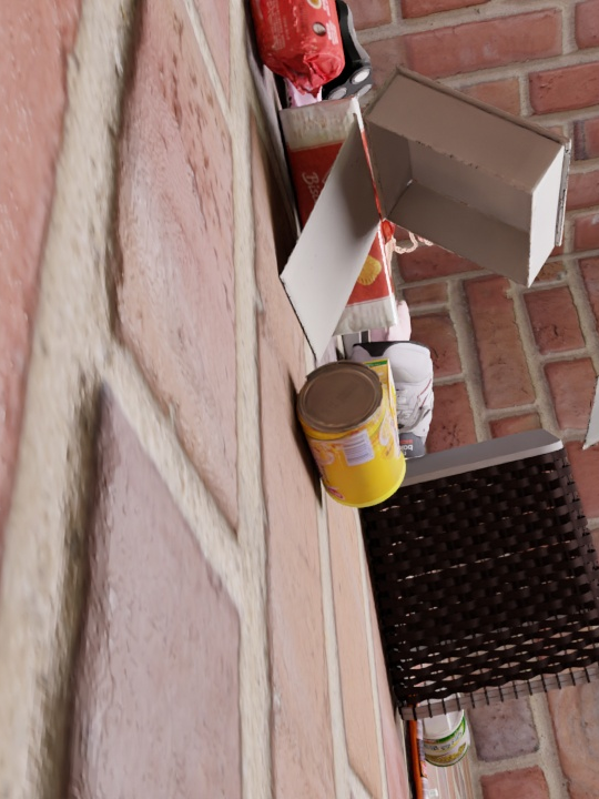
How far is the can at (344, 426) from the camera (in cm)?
76.7
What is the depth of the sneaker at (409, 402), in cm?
120.6
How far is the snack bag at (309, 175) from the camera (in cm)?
98.4
